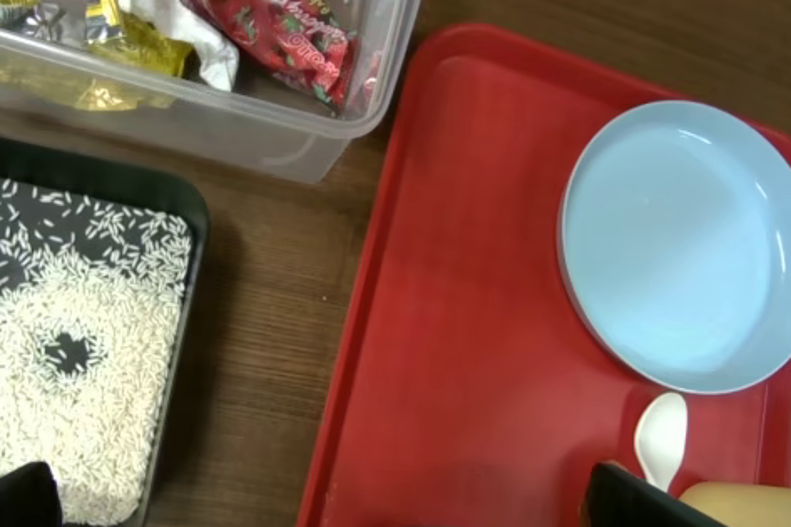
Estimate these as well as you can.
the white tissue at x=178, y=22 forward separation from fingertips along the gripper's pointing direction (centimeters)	24
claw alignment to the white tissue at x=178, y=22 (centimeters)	left 8 / up 8
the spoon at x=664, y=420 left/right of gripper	right
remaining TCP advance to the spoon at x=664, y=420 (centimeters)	19
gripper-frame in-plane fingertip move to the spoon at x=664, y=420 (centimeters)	right 20 / down 14
